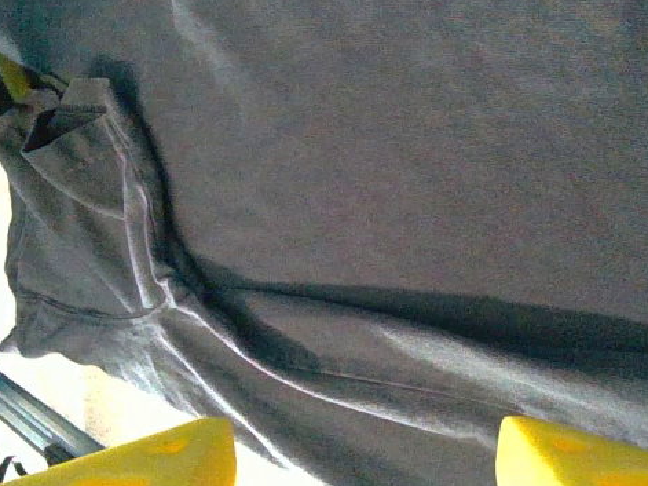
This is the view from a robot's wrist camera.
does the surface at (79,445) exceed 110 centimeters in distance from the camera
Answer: Nope.
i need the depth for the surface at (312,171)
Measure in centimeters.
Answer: It's 24.5 centimeters away.
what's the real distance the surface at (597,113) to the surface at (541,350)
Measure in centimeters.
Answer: They're about 8.5 centimeters apart.
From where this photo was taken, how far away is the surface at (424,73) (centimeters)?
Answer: Its depth is about 19.7 centimeters.
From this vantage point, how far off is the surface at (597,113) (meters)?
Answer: 0.162 meters, roughly.
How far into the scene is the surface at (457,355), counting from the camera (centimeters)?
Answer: I'd estimate 20.8 centimeters.
